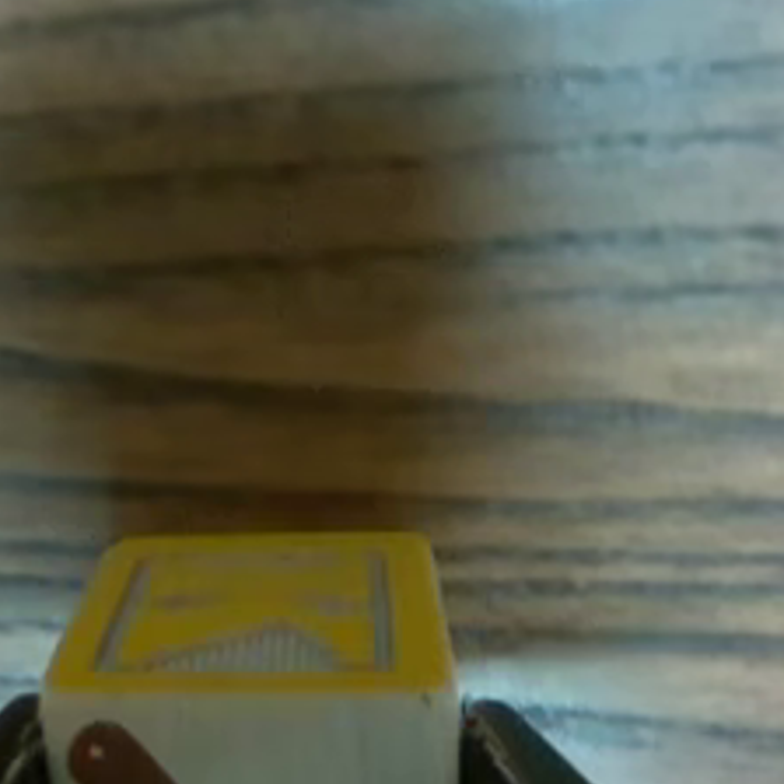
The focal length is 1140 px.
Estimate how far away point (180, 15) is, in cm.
9.9
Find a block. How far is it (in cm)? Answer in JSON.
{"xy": [250, 684], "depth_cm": 7.9}
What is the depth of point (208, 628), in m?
0.088
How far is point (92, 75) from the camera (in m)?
0.101
